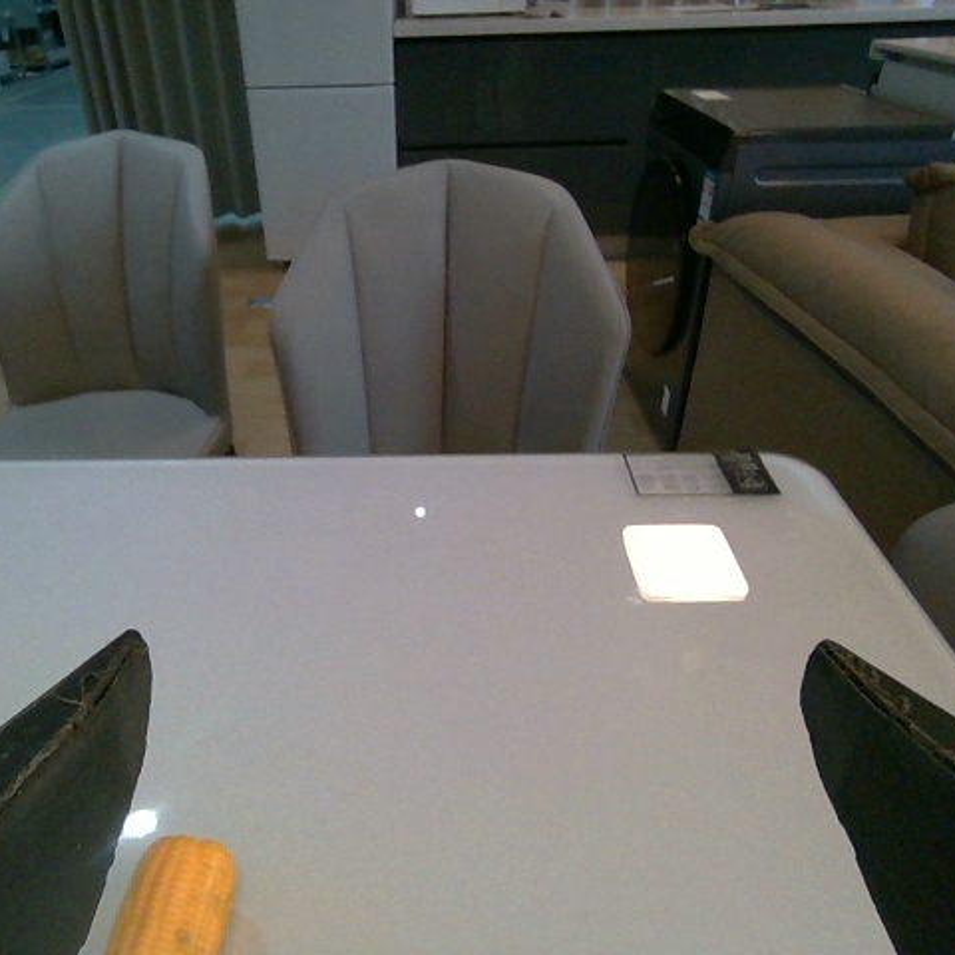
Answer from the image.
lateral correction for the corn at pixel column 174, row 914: Left.
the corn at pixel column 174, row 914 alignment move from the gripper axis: 0.121 m to the left / 0.294 m down.
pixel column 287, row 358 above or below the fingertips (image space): Above.
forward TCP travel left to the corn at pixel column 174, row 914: 0.146 m.
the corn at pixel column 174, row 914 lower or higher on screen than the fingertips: Lower.
